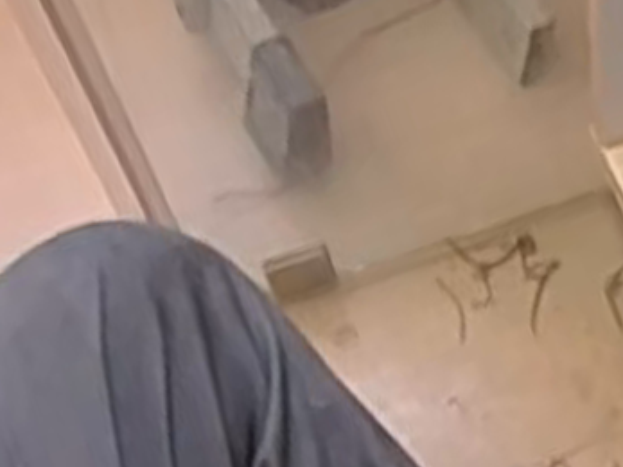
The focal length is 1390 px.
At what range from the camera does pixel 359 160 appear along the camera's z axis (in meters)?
1.071

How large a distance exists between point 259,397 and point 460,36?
55.8cm

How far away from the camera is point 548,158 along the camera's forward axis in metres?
1.010

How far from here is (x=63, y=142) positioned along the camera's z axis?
1171mm

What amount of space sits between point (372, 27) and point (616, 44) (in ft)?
1.203

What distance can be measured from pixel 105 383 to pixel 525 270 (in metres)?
0.458

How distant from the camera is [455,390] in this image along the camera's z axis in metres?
0.938

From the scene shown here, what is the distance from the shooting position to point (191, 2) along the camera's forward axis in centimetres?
109.4

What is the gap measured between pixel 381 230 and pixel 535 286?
12.0 cm

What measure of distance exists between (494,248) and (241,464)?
41.5cm

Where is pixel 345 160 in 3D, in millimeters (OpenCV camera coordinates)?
(27, -56, 1083)

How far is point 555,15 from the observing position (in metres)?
1.066

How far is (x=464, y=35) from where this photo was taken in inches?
43.93

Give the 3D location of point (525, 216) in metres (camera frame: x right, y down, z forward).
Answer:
(0.152, -0.012, 0.993)

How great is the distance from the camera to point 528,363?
3.077 feet

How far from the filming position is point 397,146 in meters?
1.060

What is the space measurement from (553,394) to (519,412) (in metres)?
0.026

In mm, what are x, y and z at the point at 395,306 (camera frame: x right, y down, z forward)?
(59, 51, 978)
